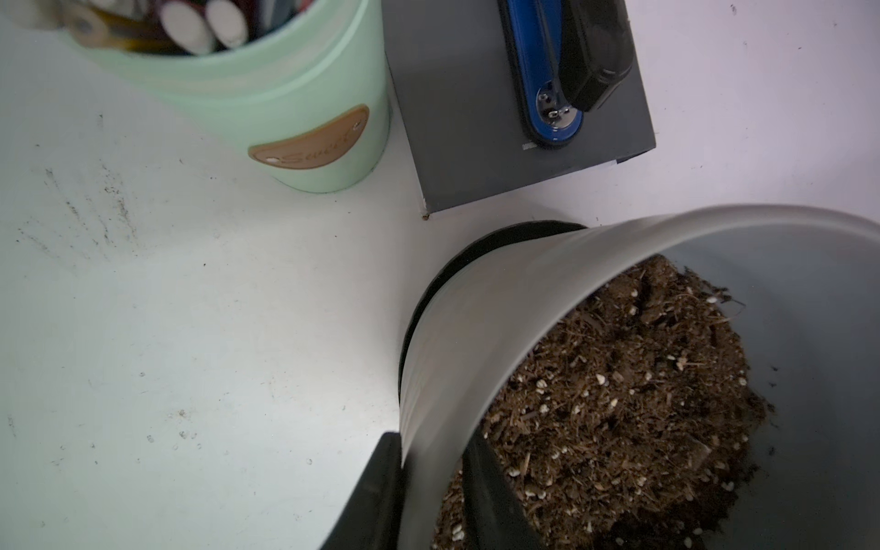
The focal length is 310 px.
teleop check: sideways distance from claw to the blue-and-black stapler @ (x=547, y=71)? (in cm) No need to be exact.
Looks like 7 centimetres to the right.
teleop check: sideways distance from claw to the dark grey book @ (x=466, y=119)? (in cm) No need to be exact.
Looks like 2 centimetres to the right.
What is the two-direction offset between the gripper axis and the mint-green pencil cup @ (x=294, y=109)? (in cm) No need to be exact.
Go 5 centimetres to the left and 9 centimetres up.
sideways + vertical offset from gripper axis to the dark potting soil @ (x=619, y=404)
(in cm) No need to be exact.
To line the gripper up with the dark potting soil @ (x=619, y=404) in its own frame, it should move 9 centimetres to the right and 4 centimetres down.
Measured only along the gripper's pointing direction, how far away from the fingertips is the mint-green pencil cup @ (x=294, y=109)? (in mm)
Estimated 60 millimetres.
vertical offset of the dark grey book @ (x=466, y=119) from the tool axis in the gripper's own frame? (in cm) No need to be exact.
For the arm to point straight at the dark grey book @ (x=466, y=119), its up/down shift in the end effector's frame is 8 centimetres up.
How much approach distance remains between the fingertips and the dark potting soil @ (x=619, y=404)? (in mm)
It's 48 millimetres.
